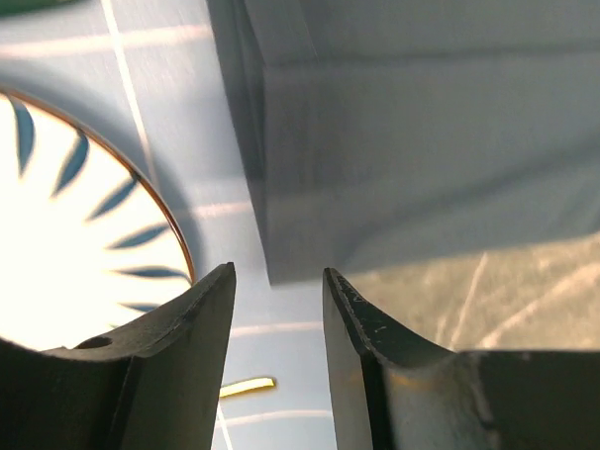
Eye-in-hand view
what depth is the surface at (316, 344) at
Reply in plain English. About 24.8 centimeters.
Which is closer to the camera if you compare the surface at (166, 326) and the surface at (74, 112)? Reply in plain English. The surface at (166, 326) is closest.
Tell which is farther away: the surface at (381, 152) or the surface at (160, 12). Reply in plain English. That would be the surface at (381, 152).
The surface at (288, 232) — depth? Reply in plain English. About 20.7 centimeters from the camera.
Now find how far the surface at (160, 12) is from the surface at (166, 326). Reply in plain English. The distance is about 13.4 centimeters.
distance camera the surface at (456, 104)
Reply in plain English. The surface at (456, 104) sits about 19.0 centimeters away.
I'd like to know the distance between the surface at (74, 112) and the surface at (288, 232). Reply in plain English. Roughly 11.5 centimeters.
